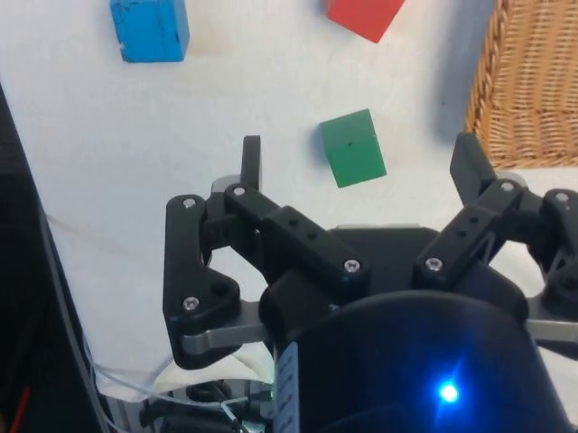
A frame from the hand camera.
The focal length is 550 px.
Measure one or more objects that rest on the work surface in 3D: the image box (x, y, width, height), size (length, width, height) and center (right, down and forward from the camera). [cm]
1. green cube: [321, 109, 66, 79], [5.0, 4.9, 5.1], [6.2, -7.0, 54.0] cm

